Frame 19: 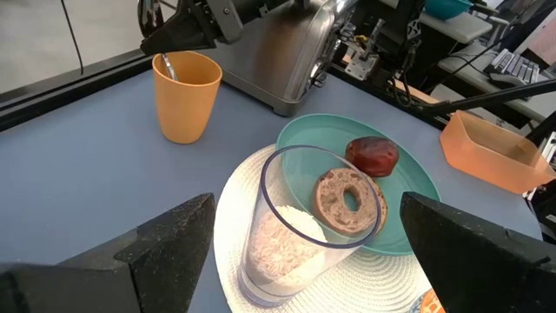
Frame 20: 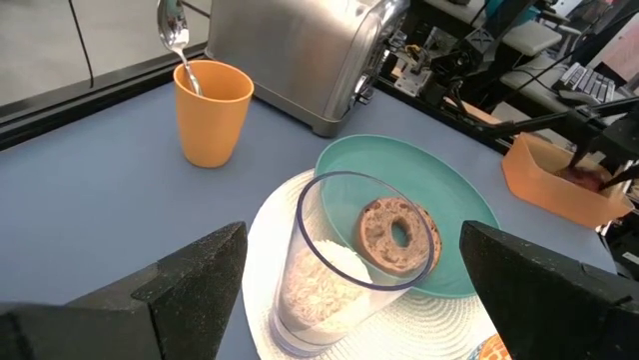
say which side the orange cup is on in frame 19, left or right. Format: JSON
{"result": "left"}
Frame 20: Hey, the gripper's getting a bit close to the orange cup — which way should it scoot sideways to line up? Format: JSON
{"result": "left"}
